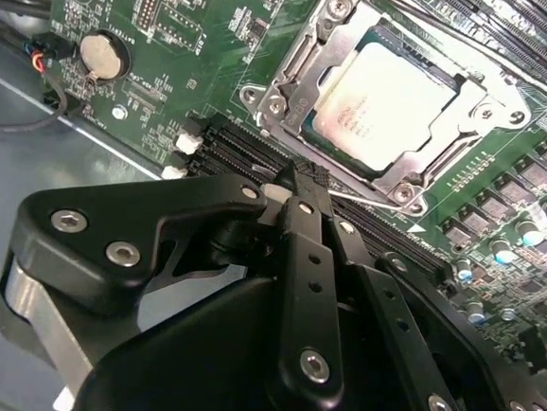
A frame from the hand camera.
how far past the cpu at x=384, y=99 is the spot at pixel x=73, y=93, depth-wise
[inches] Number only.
1.7

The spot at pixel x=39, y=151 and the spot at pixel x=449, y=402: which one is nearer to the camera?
spot at pixel x=449, y=402

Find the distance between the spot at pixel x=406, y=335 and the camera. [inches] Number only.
3.2

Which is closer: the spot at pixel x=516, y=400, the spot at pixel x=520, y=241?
spot at pixel x=516, y=400

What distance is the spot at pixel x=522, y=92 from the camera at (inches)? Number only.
5.5

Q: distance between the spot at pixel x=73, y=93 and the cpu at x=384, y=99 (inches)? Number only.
6.0

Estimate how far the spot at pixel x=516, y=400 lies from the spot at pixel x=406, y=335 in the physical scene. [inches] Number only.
1.1

